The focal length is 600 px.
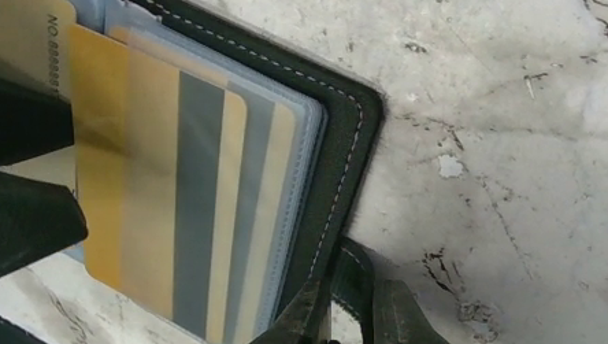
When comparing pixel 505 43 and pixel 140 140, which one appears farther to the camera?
pixel 140 140

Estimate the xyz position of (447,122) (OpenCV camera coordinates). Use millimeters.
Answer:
(31, -11, 128)

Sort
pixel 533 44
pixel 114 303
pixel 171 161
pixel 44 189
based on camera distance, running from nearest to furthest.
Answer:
pixel 533 44, pixel 44 189, pixel 171 161, pixel 114 303

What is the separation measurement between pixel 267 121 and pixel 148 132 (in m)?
0.036

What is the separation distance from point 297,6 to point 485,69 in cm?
4.4

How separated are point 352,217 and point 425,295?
0.092 feet

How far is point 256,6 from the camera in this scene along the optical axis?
14.1cm

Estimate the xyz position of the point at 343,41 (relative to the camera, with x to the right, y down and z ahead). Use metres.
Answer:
(0.009, -0.028, 0.133)

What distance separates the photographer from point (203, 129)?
150mm

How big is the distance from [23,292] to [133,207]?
0.105 meters

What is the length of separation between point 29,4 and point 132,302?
0.103 metres

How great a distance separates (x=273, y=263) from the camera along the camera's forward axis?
0.520 ft

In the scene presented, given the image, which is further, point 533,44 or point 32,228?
point 32,228

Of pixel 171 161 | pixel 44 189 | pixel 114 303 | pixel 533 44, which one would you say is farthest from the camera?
pixel 114 303

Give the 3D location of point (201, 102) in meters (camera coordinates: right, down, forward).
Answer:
(-0.024, -0.016, 0.148)

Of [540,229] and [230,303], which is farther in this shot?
[230,303]

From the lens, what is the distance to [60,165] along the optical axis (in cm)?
18.1

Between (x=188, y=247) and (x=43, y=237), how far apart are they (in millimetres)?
39

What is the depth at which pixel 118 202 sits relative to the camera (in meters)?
0.176

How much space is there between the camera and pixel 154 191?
0.167m

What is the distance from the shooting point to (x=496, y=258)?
135mm

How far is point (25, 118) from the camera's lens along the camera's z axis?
0.557ft

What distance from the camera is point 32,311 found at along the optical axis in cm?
25.2
